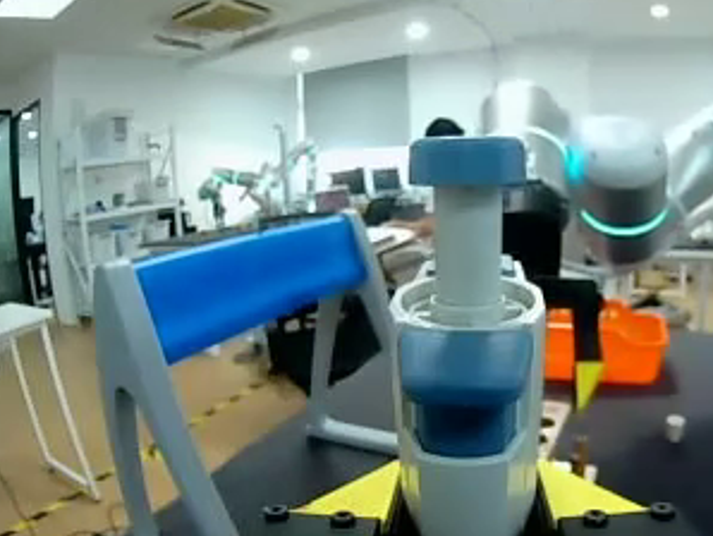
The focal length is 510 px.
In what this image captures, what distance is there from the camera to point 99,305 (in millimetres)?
298

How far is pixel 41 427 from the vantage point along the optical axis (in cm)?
228.5

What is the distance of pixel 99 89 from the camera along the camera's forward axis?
14.513 ft

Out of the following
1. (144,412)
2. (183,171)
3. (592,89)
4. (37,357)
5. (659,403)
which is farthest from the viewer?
(183,171)

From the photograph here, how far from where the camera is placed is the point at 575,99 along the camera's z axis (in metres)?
4.893

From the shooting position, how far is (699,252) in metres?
1.593

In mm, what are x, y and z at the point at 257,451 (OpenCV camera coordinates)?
(-126, 217, 580)

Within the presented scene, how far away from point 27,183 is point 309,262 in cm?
598.0

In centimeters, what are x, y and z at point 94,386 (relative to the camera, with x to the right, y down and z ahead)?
(-168.5, 71.9, 284.7)

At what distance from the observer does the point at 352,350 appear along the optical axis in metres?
1.752

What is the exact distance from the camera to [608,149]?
0.443 metres

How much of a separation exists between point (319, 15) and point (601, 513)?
5007 millimetres

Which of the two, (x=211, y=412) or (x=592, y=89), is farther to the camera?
(x=592, y=89)

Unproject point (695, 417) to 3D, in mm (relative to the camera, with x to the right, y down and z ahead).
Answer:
(404, 187, 499)

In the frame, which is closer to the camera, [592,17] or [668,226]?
[668,226]

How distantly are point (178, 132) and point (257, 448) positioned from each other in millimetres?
5365

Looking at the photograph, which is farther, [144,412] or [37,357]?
[37,357]

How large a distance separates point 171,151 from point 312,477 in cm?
513.5

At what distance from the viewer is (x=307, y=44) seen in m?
5.078

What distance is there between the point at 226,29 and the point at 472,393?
5043 millimetres

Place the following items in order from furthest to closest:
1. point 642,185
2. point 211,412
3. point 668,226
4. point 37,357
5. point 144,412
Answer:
point 37,357 → point 211,412 → point 668,226 → point 642,185 → point 144,412

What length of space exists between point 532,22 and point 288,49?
261.7cm

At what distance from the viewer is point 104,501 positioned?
1.655m
